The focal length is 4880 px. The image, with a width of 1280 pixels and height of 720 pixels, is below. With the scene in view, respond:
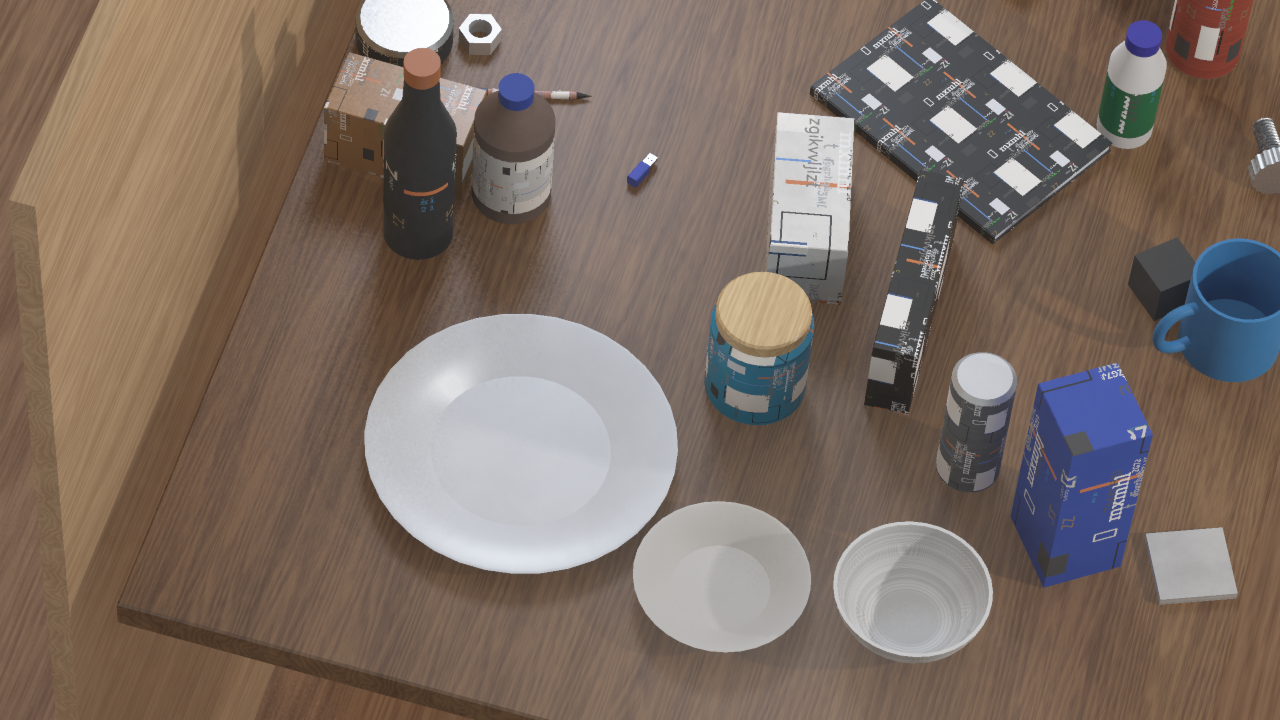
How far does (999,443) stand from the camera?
3.973 m

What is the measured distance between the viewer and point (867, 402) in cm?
406.4

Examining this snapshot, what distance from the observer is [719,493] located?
4011 millimetres

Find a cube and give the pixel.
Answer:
(1162,277)

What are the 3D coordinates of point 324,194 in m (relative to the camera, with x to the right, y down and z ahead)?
(-0.269, -0.141, 4.165)

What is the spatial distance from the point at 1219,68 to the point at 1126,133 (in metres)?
0.117

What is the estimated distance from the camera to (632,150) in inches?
165.73

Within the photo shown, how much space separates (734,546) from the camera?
156.55 inches

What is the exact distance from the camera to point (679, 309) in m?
4.115

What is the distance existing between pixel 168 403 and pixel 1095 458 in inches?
31.47

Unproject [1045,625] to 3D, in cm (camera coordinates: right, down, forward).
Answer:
(32.8, 21.5, 395.4)

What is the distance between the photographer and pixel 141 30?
12.013 ft

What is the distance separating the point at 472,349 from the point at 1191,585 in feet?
2.053

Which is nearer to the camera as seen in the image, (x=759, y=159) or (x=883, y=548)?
(x=883, y=548)

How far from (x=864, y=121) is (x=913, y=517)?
0.402m

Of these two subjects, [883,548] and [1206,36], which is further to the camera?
[1206,36]

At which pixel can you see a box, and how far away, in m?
(811, 203), 4.089 m

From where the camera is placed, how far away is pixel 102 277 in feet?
12.284
